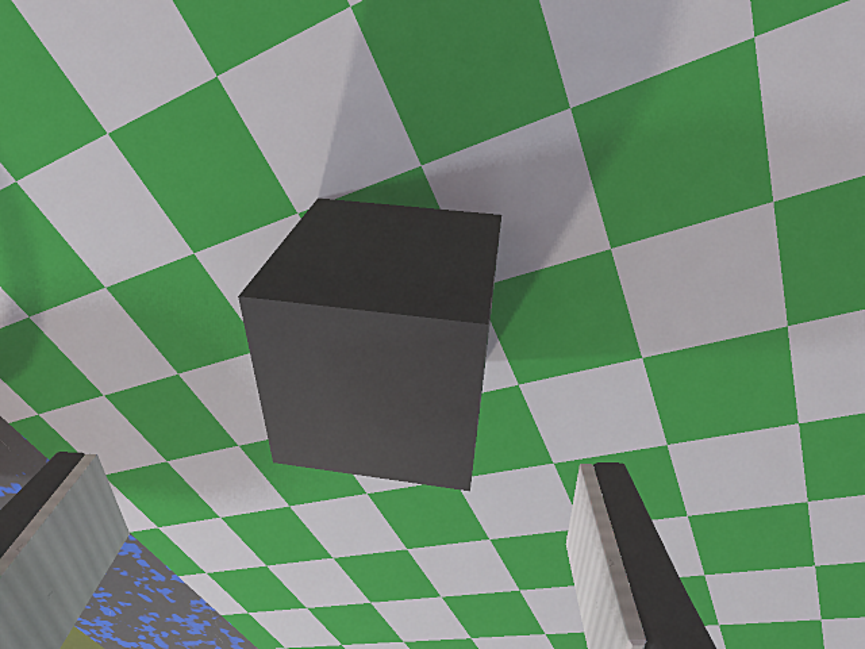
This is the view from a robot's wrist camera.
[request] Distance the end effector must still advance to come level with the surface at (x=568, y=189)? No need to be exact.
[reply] 6cm
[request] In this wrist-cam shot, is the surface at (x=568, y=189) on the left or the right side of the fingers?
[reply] right
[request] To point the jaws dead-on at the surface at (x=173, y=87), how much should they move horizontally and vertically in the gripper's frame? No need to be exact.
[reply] left by 4cm, then up by 6cm
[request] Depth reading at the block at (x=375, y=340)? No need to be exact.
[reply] 10cm
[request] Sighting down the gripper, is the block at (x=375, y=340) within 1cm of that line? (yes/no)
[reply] no
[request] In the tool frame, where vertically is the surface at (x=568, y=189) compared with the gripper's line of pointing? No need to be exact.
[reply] up by 4cm
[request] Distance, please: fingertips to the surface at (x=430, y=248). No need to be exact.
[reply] 5cm
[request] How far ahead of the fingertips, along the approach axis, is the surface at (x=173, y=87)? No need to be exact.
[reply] 6cm
